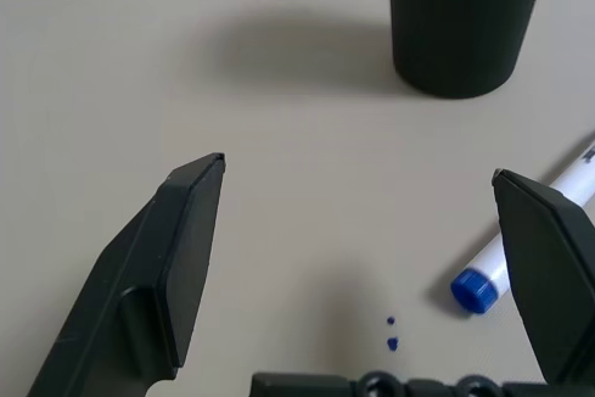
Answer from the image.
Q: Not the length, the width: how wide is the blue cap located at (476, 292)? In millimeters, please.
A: 13 millimeters
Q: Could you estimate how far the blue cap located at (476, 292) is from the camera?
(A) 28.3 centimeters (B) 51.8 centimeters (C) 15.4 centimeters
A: C
